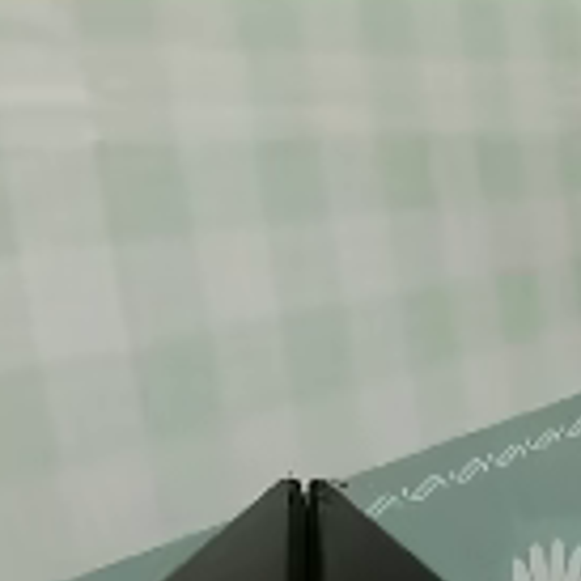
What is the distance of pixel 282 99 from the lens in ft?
1.509

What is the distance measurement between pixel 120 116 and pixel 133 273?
6.1 cm

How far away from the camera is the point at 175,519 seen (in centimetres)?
39.8

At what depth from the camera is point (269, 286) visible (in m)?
0.443

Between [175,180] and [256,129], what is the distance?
5.1 cm

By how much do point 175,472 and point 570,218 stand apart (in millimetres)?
312

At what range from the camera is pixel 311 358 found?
1.490ft

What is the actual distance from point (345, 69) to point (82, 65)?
14.2cm

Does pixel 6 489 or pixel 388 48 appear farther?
pixel 388 48

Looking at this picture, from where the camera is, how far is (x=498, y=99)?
567mm

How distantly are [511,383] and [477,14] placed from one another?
20.1 centimetres

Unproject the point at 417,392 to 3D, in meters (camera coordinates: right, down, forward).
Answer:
(0.063, 0.050, 0.498)

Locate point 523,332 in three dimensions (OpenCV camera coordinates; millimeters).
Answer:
(129, 23, 561)

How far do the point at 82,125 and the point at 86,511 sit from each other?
14.5 centimetres

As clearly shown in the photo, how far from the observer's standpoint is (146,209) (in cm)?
40.5

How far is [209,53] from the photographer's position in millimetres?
436

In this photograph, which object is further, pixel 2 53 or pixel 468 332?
pixel 468 332

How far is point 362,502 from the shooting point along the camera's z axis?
465 millimetres

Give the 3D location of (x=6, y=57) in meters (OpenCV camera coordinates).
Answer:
(-0.102, -0.083, 0.374)

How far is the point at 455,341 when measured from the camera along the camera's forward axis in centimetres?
52.1
